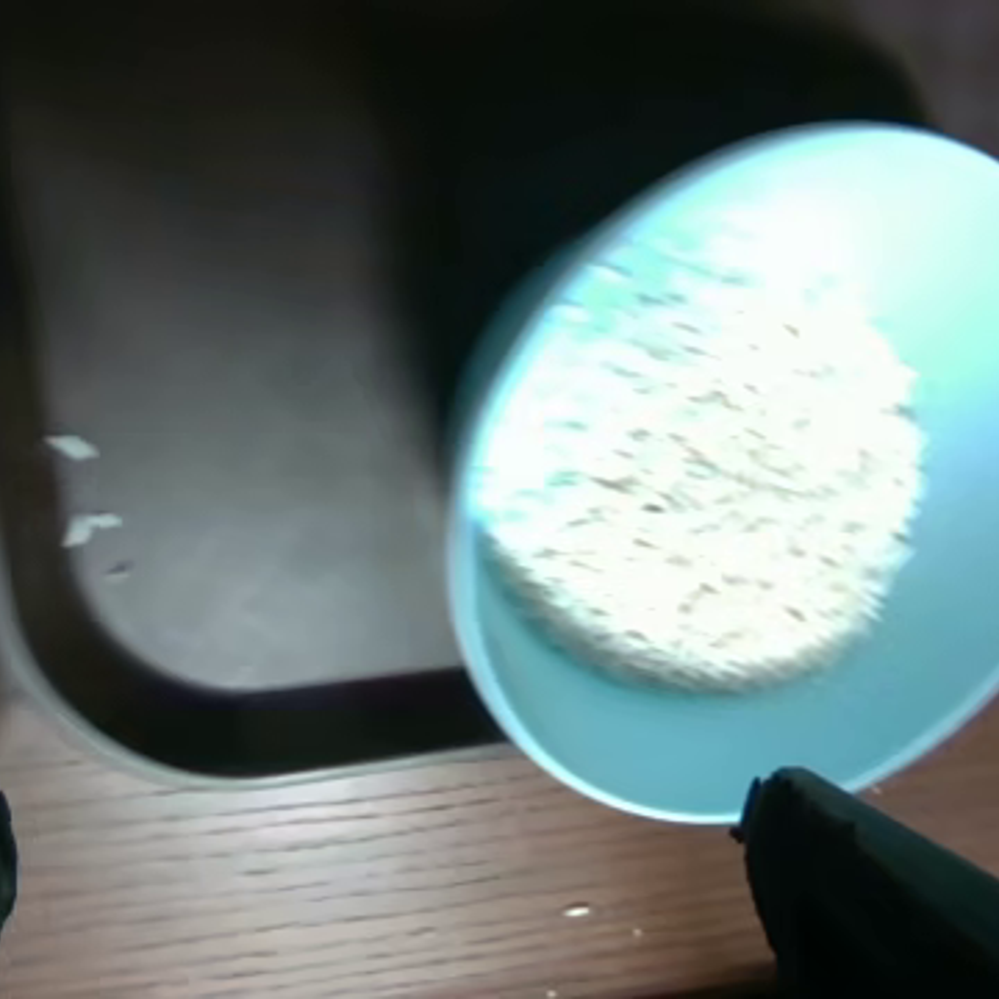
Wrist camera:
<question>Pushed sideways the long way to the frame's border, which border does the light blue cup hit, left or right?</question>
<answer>left</answer>
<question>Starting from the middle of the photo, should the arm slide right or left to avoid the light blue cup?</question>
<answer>left</answer>
